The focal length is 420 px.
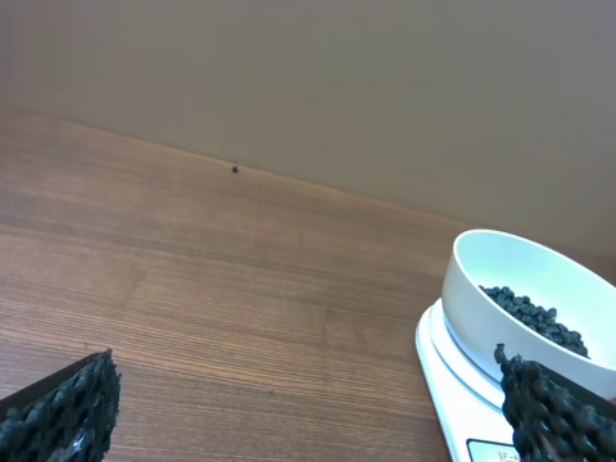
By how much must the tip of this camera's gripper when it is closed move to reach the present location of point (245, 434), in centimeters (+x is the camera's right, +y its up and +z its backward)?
(-4.1, -9.5, -16.8)

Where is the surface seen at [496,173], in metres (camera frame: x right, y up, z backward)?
(0.286, 0.087, -0.623)

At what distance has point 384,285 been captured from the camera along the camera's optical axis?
0.449 metres

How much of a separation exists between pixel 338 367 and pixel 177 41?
1.460ft

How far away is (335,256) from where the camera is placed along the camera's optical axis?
471mm

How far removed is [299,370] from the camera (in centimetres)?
31.8

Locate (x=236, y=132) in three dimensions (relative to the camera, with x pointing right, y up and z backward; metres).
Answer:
(-0.100, 0.138, -0.592)

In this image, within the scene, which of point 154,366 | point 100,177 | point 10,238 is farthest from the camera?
point 100,177

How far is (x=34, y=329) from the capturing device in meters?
0.285

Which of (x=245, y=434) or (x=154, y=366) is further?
(x=154, y=366)

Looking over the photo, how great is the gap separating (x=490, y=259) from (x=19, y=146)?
52.8cm

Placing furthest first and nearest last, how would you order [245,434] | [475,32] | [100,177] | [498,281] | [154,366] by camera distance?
[475,32] > [100,177] > [498,281] > [154,366] > [245,434]

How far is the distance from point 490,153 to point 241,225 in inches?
15.17

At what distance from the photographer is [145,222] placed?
426mm

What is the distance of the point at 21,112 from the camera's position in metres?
0.561

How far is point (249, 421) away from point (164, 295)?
0.131m

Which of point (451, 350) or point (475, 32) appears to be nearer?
point (451, 350)

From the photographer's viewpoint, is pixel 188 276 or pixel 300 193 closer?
pixel 188 276

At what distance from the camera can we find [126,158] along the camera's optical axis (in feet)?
1.743

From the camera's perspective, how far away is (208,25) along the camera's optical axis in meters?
0.521

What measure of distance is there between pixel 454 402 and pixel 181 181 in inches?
15.36

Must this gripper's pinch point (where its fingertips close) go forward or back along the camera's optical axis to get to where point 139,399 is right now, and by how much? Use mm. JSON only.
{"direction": "forward", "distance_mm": 168}

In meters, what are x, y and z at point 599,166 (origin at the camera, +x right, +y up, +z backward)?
(0.446, 0.099, -0.617)

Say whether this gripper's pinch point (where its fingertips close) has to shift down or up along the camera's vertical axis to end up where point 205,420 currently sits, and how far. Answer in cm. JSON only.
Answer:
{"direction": "down", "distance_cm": 8.6}

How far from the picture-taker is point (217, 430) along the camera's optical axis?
0.853 ft

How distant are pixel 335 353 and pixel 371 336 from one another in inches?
1.78

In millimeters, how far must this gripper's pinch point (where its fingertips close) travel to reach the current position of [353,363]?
257
